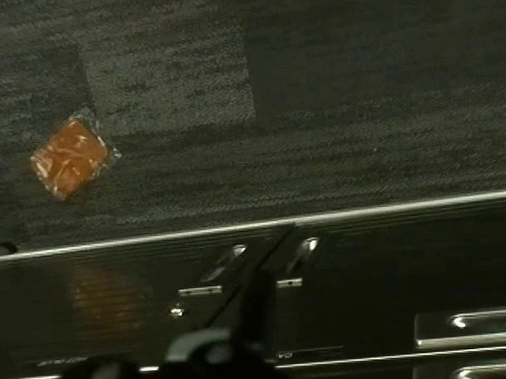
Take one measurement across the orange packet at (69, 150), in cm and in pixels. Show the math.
Actual span ≈ 10.3 cm
Opposite edges: (55, 132), (92, 180)
Apparent span = √((92 − 55)² + (180 − 132)²) = 61 px
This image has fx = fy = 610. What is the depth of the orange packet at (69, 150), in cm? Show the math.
Distance from the camera = focal length × actual span ÷ apparent span = 610 × 10.3 ÷ 61 = 103.0 cm
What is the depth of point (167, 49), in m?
1.00
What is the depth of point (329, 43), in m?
0.96
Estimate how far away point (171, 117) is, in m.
1.03
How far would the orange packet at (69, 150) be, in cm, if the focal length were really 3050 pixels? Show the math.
Distance from the camera = focal length × actual span ÷ apparent span = 3050 × 10.3 ÷ 61 = 515.0 cm
